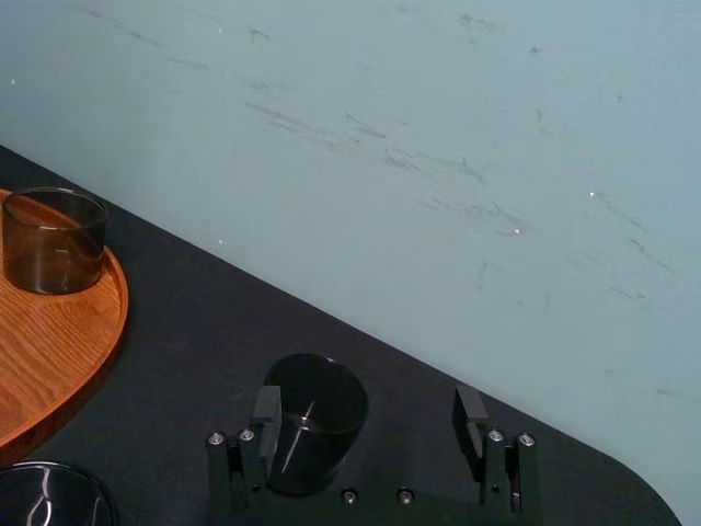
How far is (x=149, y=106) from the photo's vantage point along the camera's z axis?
0.440 metres

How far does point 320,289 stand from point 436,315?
4.78 inches

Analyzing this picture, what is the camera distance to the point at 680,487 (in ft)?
1.326

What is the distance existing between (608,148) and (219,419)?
1.144 ft

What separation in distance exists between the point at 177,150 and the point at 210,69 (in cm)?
9.1

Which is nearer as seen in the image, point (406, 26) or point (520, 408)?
point (406, 26)

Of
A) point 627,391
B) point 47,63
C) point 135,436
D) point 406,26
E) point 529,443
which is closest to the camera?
point 529,443

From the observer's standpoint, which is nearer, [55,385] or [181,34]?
[55,385]

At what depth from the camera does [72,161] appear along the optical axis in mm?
494

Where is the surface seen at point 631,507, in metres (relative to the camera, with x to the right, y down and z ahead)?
(0.229, 0.196, 0.352)

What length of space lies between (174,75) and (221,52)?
0.058m

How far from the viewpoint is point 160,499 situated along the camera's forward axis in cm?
23.1

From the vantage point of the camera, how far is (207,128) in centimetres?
42.9

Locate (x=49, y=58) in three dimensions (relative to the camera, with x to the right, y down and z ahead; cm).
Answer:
(-32.4, -22.6, 45.7)

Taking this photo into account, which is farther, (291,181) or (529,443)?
(291,181)

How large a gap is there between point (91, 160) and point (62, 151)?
41 millimetres

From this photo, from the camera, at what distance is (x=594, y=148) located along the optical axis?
33.3 centimetres

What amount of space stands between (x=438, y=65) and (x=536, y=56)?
0.073 m

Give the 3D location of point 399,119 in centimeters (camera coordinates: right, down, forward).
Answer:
(4.0, -12.9, 37.2)

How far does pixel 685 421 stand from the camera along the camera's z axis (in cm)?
38.2

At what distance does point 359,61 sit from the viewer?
14.38 inches

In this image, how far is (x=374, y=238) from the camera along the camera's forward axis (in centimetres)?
41.6

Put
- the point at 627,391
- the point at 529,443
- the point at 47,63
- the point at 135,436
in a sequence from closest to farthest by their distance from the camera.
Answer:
the point at 529,443
the point at 135,436
the point at 627,391
the point at 47,63
